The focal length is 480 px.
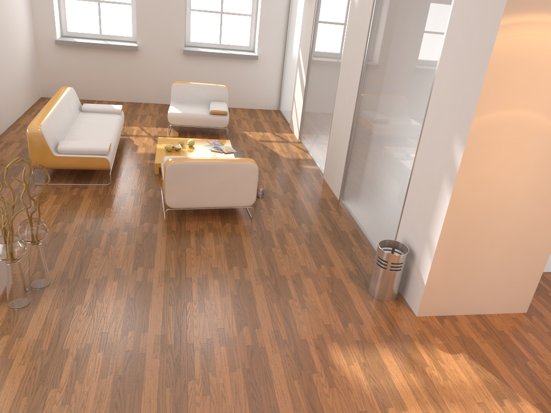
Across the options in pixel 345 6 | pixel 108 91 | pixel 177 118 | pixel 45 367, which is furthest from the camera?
pixel 108 91

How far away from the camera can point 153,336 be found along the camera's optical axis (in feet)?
10.8

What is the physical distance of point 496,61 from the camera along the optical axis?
2.95m

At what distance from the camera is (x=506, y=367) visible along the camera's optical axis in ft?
11.1

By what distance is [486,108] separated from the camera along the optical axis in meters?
3.09

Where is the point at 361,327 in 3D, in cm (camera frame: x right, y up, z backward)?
(65, -92, -361)

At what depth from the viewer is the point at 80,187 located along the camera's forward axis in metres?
5.29

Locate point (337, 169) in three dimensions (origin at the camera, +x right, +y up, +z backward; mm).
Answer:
(748, 444, -5746)

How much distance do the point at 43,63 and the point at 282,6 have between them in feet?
13.9

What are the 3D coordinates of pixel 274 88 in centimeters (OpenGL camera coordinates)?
(-2, 223, -906)

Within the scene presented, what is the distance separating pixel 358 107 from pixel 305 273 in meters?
2.03

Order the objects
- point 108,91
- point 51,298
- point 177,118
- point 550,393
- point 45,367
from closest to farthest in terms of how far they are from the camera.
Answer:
point 45,367, point 550,393, point 51,298, point 177,118, point 108,91

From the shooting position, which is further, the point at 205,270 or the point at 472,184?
the point at 205,270

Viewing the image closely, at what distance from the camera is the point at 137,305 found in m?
3.58

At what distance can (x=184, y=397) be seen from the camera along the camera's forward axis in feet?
9.38

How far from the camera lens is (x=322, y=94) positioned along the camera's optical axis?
649cm

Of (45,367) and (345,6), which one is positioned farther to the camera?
(345,6)

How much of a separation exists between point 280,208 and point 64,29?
18.6 ft

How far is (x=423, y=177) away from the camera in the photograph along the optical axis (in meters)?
3.72

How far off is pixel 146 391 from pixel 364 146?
3227 millimetres

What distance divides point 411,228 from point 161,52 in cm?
621

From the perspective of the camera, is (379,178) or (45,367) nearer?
(45,367)

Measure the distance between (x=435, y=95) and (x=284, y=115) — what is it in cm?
537
